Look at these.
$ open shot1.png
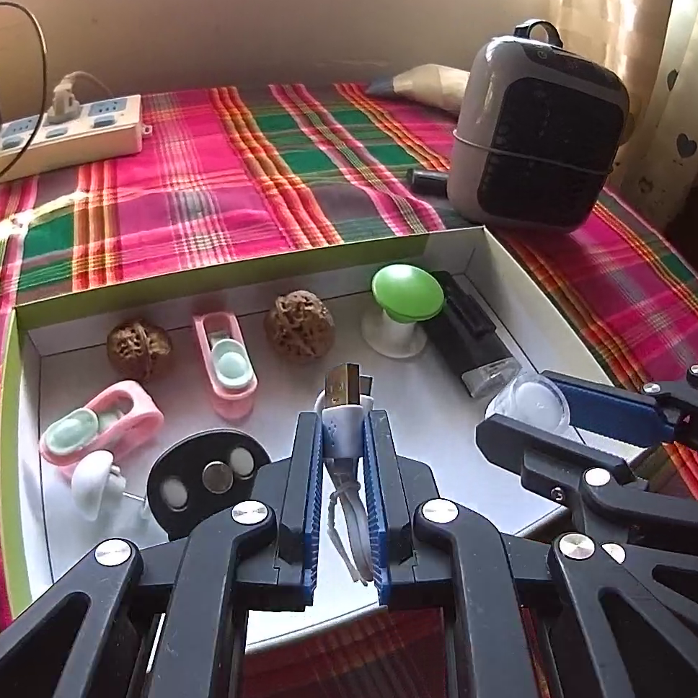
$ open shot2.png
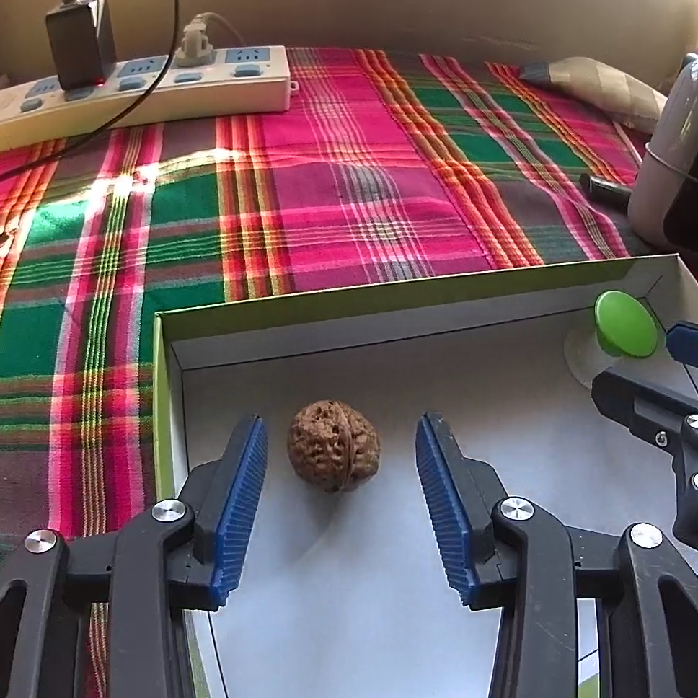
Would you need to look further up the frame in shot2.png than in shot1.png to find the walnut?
no
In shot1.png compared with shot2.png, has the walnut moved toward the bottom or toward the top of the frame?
toward the top
